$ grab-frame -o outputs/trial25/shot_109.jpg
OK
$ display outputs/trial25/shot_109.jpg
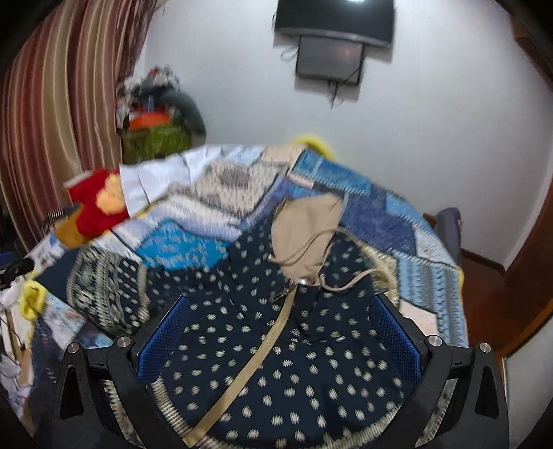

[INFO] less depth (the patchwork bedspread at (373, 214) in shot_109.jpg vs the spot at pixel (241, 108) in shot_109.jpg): The patchwork bedspread at (373, 214) in shot_109.jpg
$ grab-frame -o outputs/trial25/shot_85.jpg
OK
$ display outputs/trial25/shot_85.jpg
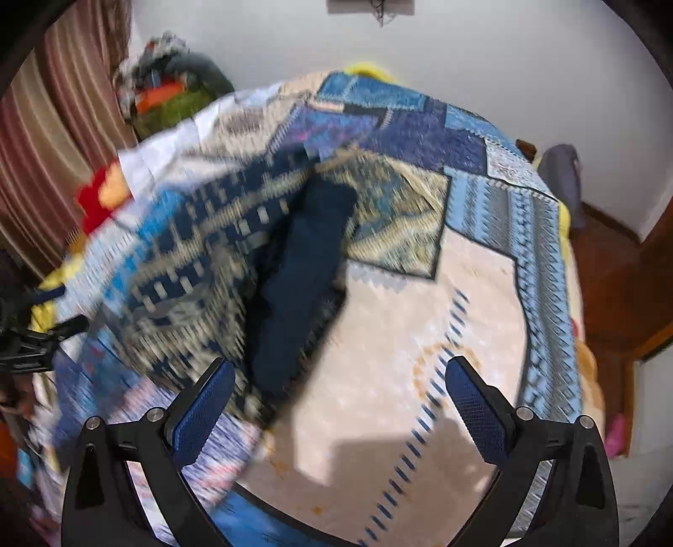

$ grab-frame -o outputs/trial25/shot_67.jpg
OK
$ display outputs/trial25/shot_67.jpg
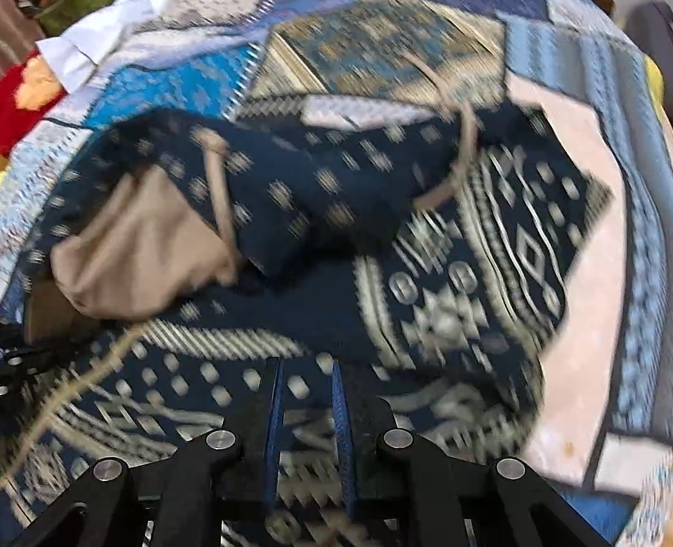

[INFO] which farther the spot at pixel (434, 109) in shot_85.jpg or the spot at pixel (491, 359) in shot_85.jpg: The spot at pixel (434, 109) in shot_85.jpg
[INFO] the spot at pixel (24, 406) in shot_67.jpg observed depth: 7 inches
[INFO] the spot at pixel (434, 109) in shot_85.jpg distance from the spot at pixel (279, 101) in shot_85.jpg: 15 inches
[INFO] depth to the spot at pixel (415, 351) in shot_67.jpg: 7 inches
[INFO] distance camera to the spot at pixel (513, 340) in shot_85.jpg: 7 inches
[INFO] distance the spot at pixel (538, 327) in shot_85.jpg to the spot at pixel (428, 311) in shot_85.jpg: 5 inches
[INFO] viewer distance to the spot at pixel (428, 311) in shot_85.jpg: 8 inches
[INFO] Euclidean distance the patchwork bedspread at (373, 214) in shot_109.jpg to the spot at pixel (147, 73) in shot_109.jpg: 76 inches
